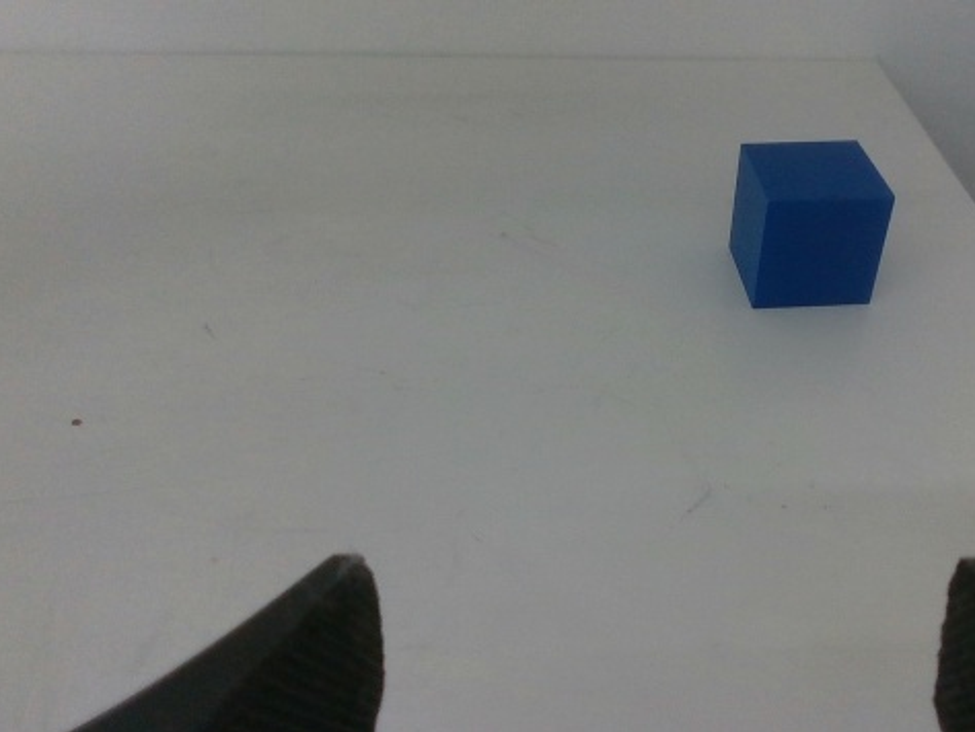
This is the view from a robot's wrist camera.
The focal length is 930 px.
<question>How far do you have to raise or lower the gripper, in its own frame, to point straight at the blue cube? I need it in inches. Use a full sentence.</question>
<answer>The TCP, moving up or down in the tool frame to center on the blue cube, needs to go 0.2 inches up.</answer>
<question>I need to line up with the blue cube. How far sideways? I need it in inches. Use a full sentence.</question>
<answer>The lateral shift required before the jaws line up with the blue cube is 2.7 inches to the right.</answer>
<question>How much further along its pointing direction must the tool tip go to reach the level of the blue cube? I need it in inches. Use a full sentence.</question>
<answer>The forward offset of the blue cube from the gripper's fingertips along the approach axis is 10.1 inches.</answer>
